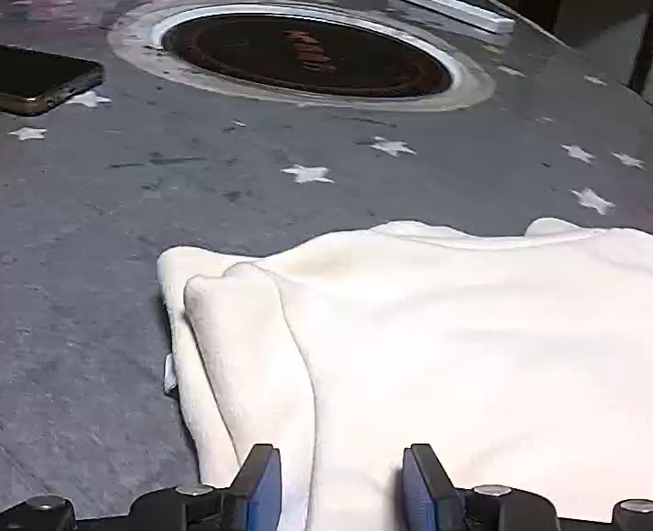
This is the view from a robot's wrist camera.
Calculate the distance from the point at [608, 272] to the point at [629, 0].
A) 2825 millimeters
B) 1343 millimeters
A
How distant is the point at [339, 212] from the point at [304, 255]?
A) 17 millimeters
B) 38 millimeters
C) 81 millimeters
C
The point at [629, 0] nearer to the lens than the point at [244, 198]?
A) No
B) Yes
A
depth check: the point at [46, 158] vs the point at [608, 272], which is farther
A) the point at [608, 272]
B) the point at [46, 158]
B
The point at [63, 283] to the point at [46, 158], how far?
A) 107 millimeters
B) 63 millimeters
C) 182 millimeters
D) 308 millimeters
A
